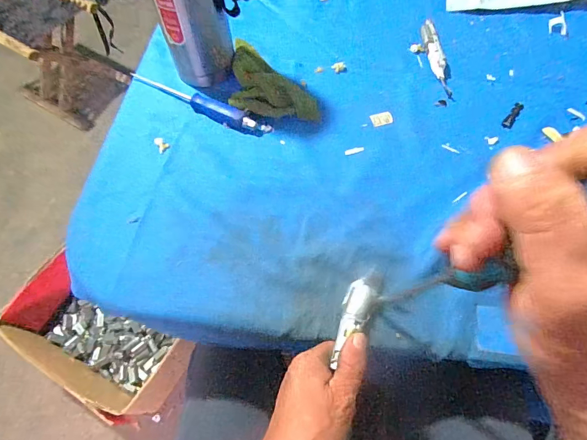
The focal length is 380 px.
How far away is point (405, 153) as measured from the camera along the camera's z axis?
442mm

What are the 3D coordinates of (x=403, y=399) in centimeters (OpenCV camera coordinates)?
(12.2, 19.8, 41.8)

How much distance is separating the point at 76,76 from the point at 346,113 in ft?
3.946

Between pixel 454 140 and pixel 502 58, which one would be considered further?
pixel 502 58

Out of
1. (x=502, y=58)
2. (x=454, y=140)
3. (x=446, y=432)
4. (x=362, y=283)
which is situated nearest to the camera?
(x=362, y=283)

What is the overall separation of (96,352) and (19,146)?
34.93 inches

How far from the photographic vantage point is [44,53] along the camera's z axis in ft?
3.981

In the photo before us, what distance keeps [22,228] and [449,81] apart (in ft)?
4.316

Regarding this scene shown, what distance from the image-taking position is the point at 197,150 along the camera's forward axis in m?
0.451

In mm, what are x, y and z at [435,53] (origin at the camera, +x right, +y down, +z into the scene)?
(185, -218, 494)

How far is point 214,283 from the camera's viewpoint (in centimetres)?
38.2

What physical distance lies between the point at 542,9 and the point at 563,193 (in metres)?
0.574

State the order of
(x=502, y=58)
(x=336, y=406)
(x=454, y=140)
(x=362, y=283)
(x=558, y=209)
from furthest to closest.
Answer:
(x=502, y=58)
(x=454, y=140)
(x=362, y=283)
(x=336, y=406)
(x=558, y=209)

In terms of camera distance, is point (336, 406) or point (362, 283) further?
point (362, 283)

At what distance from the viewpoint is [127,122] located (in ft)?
1.515

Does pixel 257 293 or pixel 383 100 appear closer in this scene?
pixel 257 293

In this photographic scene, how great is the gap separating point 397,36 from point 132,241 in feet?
1.447

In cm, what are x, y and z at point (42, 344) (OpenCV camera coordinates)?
(-58.8, 29.2, 88.5)

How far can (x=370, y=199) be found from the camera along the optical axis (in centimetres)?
41.6

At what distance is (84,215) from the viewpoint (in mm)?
415

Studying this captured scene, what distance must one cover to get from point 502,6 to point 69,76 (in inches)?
50.89

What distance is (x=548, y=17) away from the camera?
1.740 ft

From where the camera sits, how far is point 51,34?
121.8 centimetres
